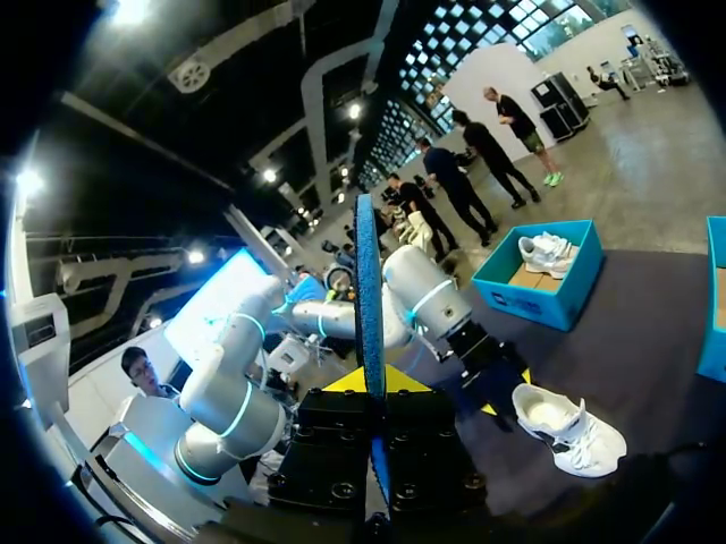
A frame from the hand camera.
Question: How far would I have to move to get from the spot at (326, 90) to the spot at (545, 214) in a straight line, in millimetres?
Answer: around 5277 mm

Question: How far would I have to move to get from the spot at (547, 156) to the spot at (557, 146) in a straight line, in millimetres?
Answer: around 1937 mm

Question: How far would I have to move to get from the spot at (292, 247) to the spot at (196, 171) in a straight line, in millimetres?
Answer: around 3392 mm

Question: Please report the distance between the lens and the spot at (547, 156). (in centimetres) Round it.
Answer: around 253 cm

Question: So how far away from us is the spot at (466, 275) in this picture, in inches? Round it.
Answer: around 110 in

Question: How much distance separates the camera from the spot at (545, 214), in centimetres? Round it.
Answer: around 232 cm

